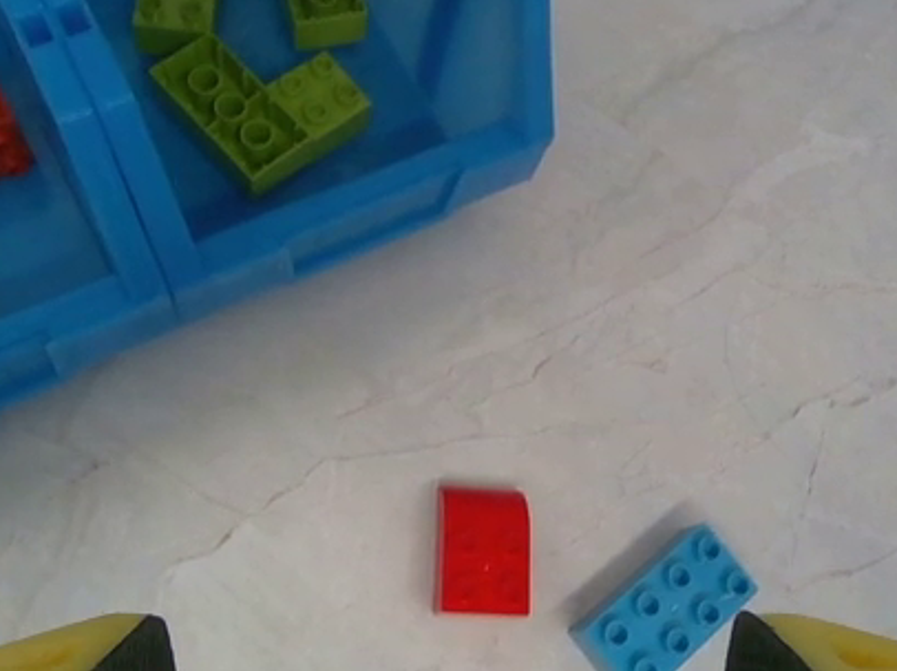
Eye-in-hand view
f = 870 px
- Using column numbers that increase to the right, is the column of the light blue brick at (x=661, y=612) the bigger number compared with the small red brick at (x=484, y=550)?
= yes
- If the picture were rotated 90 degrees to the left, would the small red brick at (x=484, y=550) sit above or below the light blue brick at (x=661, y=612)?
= below
